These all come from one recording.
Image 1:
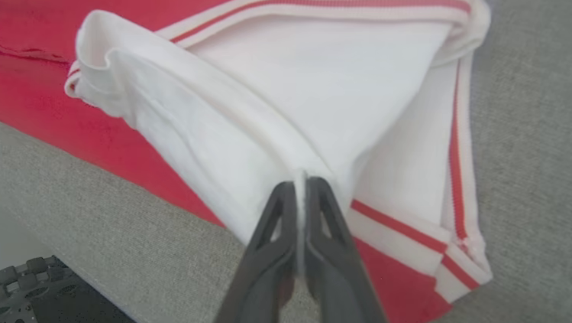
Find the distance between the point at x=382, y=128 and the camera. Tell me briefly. The depth at the point at x=382, y=128 is 4.7 inches.
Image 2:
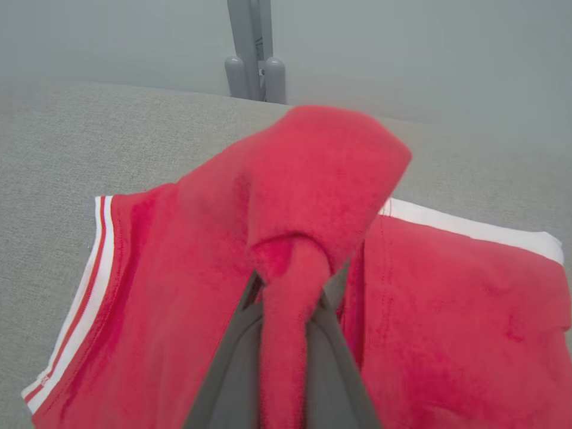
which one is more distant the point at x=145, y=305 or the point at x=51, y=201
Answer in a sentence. Of the point at x=145, y=305 and the point at x=51, y=201, the one with the larger depth is the point at x=51, y=201.
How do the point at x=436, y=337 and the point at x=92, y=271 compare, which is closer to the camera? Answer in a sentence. Looking at the point at x=436, y=337 and the point at x=92, y=271, the camera sits closer to the point at x=436, y=337.
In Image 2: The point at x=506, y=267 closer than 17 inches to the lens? yes
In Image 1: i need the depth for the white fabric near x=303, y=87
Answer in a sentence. From the lens, the white fabric near x=303, y=87 is about 5.3 inches away.
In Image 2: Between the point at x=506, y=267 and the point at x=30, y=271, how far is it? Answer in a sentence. As the crow flies, the point at x=30, y=271 to the point at x=506, y=267 is 14.0 inches.
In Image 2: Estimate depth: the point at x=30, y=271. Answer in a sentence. The distance from the camera to the point at x=30, y=271 is 9.1 inches.
